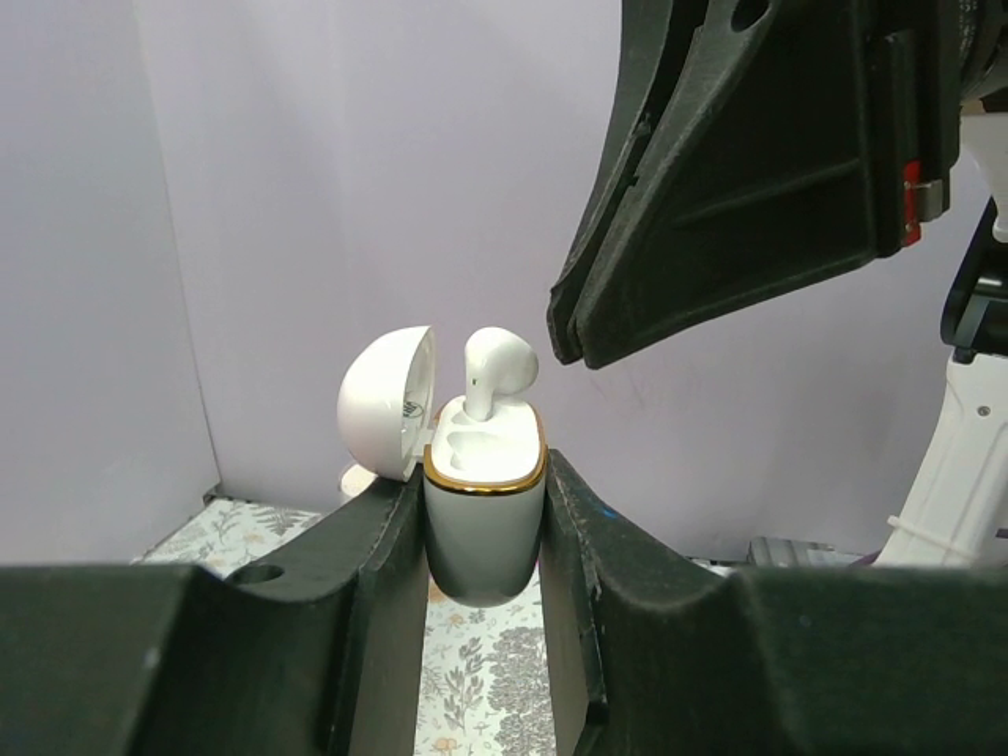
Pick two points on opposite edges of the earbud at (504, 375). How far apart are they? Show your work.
True size: about 1.6 cm
Endpoints: (466, 374), (535, 376)
Size in the image = sqrt((535 - 466)^2 + (376 - 374)^2) = 69 px
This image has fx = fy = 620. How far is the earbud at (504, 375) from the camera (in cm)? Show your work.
Depth = focal length * true size / size in the image = 620 * 1.6 / 69 = 14.4 cm
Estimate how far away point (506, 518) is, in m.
0.11
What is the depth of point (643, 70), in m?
0.15
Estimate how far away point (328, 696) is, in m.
0.06
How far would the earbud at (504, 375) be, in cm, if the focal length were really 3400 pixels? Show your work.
Depth = focal length * true size / size in the image = 3400 * 1.6 / 69 = 78.8 cm
